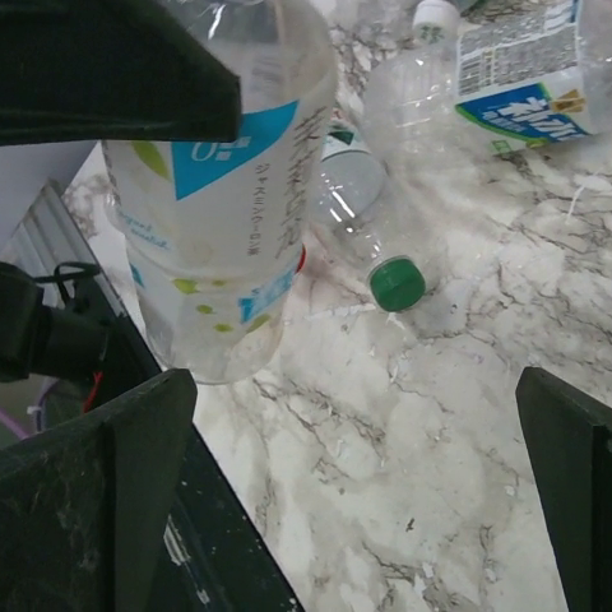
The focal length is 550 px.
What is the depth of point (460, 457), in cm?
32.3
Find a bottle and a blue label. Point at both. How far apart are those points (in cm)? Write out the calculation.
Bottle: pixel (209, 196), depth ≈ 14.1 cm
Blue label: pixel (205, 160), depth ≈ 12.9 cm
Offset across the image ≈ 0.7 cm
Depth offset = 14.1 - 12.9 = 1.2 cm
Total distance = √(offset across the image² + depth offset²) = √(0.7² + 1.2²) = 1.4 cm
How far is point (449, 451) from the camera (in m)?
0.327
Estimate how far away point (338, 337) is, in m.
0.392
